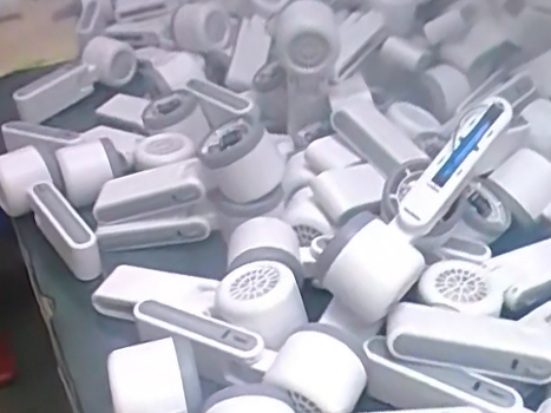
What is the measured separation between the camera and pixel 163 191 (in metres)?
0.555

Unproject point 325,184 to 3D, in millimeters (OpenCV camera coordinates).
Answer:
(40, -18, 543)

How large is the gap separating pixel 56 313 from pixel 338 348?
23.8cm

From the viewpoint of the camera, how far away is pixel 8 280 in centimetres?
135.8

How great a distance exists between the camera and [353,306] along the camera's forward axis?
0.450m

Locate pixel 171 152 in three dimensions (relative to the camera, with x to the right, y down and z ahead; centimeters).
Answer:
(-9.4, -4.9, 60.6)

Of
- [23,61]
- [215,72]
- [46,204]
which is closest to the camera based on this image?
[46,204]

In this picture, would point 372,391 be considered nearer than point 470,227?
Yes

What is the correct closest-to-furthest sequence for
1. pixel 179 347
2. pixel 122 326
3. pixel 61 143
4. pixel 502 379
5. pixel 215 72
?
pixel 502 379
pixel 179 347
pixel 122 326
pixel 61 143
pixel 215 72

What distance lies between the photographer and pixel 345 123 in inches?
22.15

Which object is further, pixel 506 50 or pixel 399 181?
pixel 506 50

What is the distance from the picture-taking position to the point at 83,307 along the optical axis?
531mm

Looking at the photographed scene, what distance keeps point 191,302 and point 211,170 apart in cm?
10.6

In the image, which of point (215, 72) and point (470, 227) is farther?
point (215, 72)

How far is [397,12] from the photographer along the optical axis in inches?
27.70

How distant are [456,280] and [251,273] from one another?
14.6 centimetres

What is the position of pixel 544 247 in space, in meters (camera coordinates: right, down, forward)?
(0.214, 0.032, 0.538)

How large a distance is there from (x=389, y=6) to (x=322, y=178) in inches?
10.07

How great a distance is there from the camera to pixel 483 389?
413 mm

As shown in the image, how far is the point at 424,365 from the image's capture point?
0.423 meters

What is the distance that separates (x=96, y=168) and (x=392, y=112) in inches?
11.43

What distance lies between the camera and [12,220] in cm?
61.0

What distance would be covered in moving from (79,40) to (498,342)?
61.7 cm
